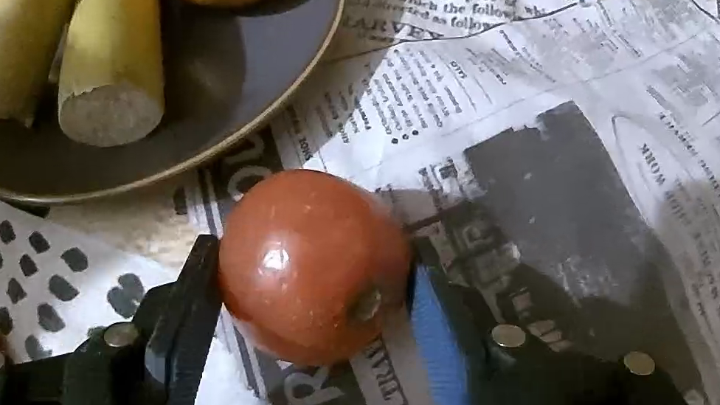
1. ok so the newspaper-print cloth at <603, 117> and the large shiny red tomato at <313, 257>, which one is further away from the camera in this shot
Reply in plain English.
Given the newspaper-print cloth at <603, 117> and the large shiny red tomato at <313, 257>, the farther one from the lens is the newspaper-print cloth.
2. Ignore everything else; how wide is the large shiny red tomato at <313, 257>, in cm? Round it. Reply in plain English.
The real-world width of the large shiny red tomato at <313, 257> is close to 4 cm.
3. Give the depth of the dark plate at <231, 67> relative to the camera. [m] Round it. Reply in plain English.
The dark plate at <231, 67> has a depth from the camera of 0.17 m.
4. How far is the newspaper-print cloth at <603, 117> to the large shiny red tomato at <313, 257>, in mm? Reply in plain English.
From the newspaper-print cloth at <603, 117> to the large shiny red tomato at <313, 257> it is 133 mm.
